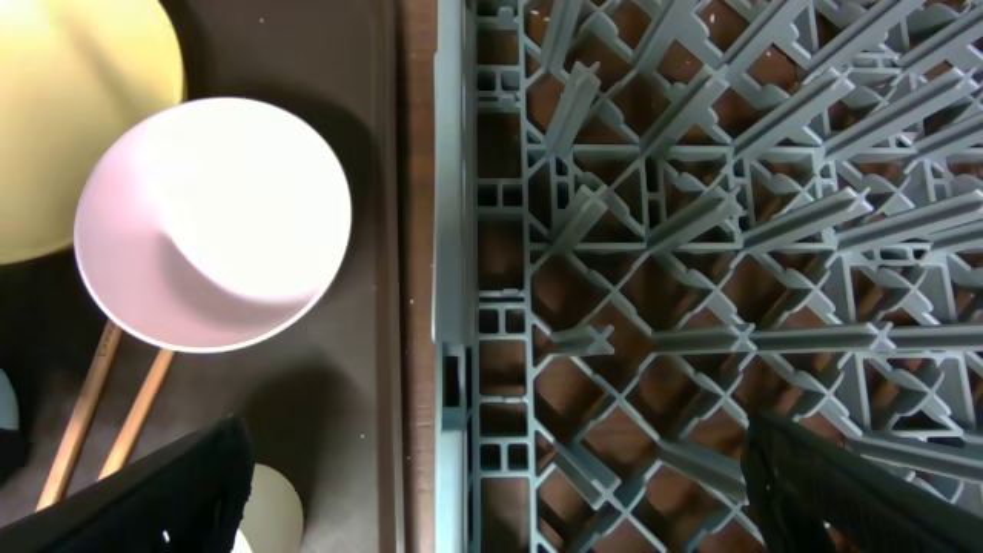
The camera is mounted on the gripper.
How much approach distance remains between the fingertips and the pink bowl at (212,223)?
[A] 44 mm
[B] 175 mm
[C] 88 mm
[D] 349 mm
B
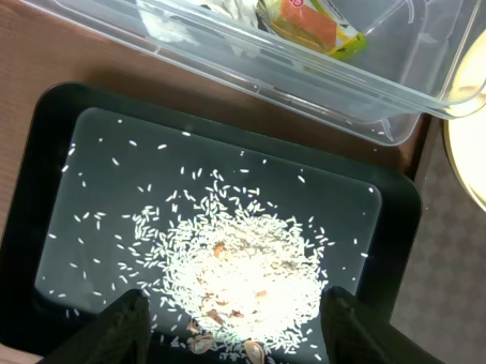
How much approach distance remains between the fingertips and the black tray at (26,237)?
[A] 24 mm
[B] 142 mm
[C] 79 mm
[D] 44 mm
B
